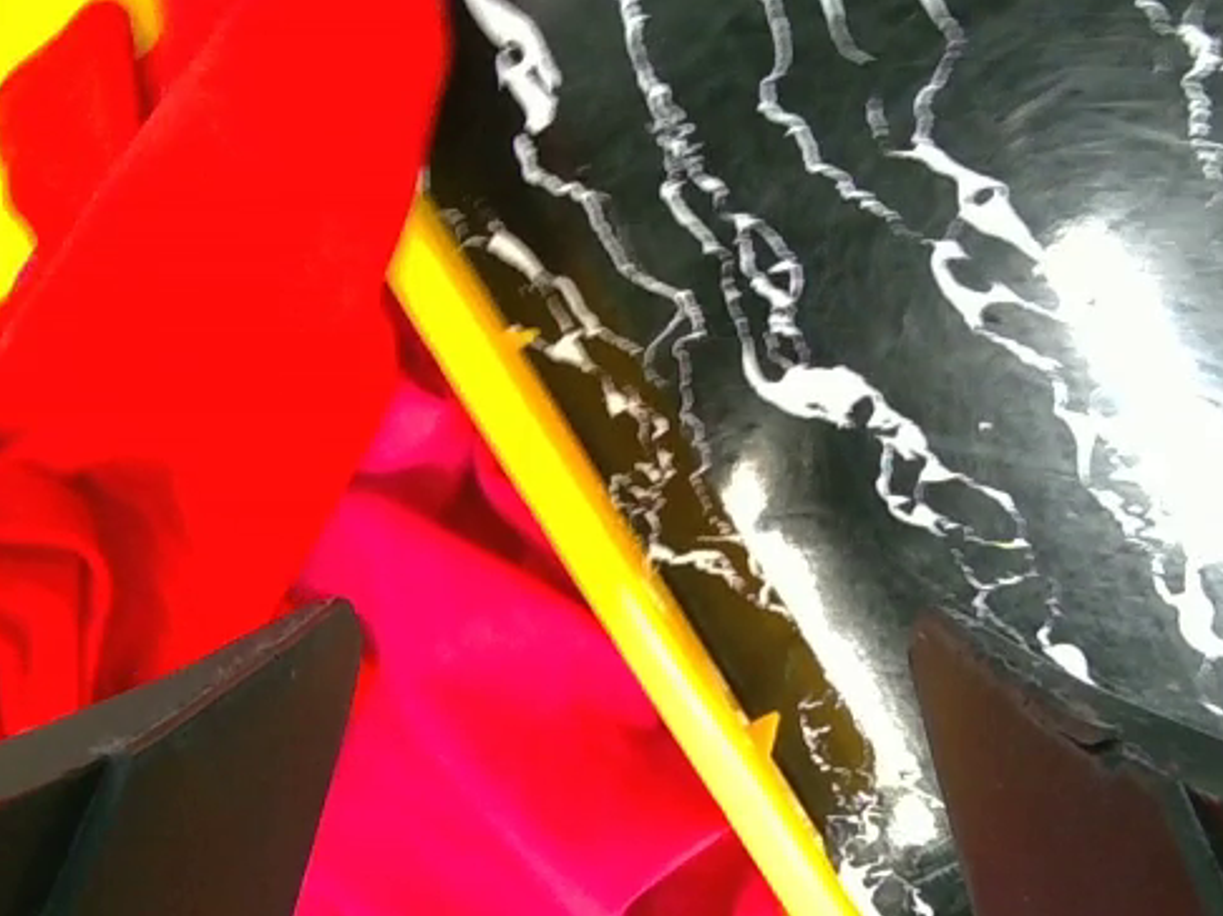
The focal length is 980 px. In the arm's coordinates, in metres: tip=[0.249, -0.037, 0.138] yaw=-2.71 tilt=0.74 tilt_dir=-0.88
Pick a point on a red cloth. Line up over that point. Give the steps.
Red cloth: pixel (537, 914)
Where the gripper would land: (740, 502)
Error right in the image ≈ -0.038 m
Error up in the image ≈ -0.092 m
Image right, in the arm's axes = (cos(yaw), sin(yaw)) = (cos(-2.71), sin(-2.71)) = (-0.908, -0.418)
Image up, in the arm's axes = (-sin(yaw), cos(yaw)) = (0.418, -0.908)
Move = error right · image right + error up · image up = -0.038 · (-0.908, -0.418) + (-0.092) · (0.418, -0.908) = (-0.004, 0.099) m
New position = tip + move = (0.249, -0.037) + (-0.004, 0.099) = (0.245, 0.062) m
Distance to move = √((-0.004)² + 0.099²) = 0.099 m
Already lined up (within 0.02 m)? 0.099 ≥ 0.02, so no
